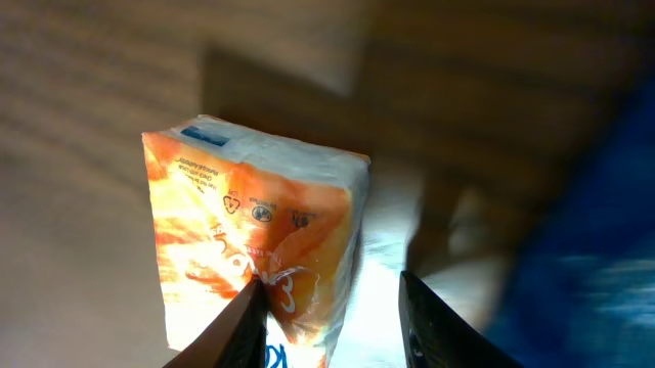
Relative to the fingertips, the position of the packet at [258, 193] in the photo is higher.
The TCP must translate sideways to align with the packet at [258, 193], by 1.6cm to the left.
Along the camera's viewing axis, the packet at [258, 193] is 7.9cm out.
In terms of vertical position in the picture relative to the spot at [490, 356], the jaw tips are further up.
